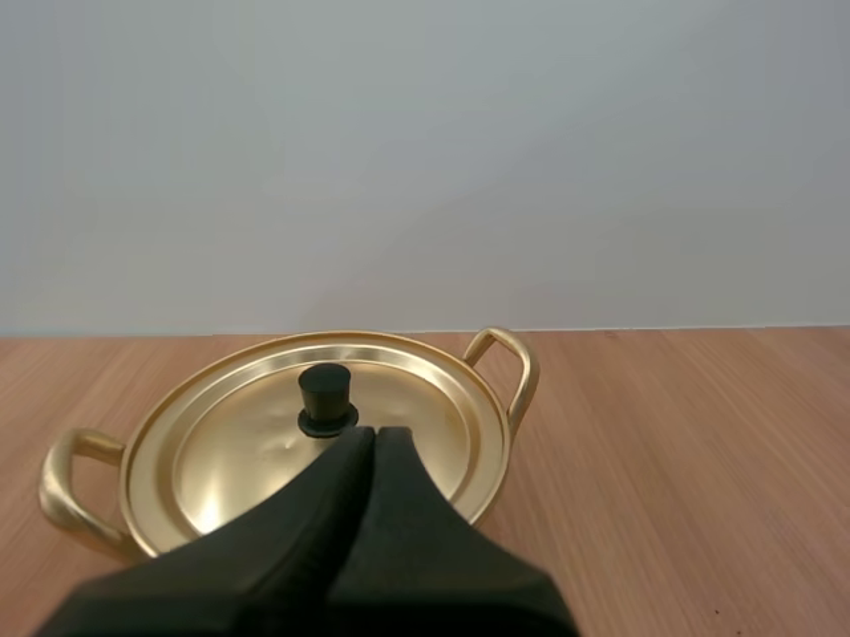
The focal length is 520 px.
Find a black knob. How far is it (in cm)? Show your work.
Location: (328, 412)
Endpoints: (328, 364), (328, 437)
Span in the image = 437 - 364 = 73 px
Real span ≈ 3.2 cm
Distance = focal length · real span / span in the image = 520 · 3.2 / 73 = 22.8 cm
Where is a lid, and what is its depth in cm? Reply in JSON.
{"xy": [253, 418], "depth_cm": 23.8}
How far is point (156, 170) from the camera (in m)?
0.366
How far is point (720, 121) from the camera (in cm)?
37.9
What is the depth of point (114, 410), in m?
0.346
